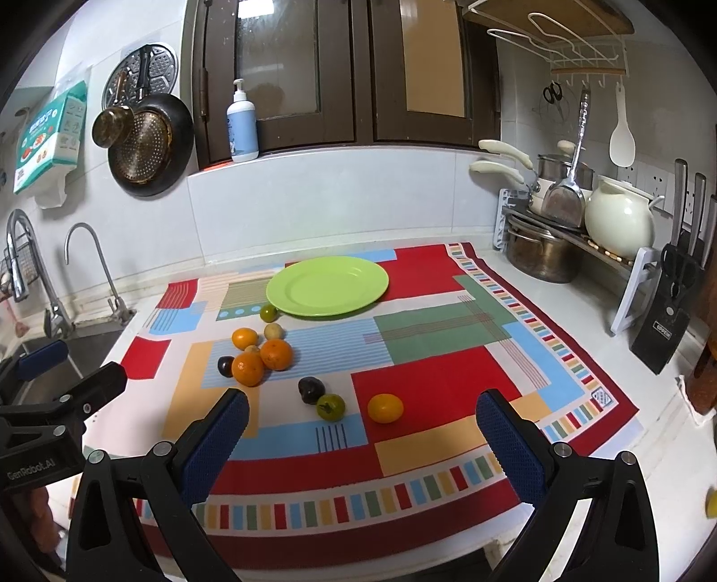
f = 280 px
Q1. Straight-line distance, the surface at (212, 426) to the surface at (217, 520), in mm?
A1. 193

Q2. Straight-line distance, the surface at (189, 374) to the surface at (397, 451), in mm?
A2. 289

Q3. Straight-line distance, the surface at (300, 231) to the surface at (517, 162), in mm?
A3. 572

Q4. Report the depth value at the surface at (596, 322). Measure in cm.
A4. 38.0

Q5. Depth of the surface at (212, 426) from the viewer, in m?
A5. 0.075

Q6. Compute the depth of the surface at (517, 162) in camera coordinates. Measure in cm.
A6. 55.7

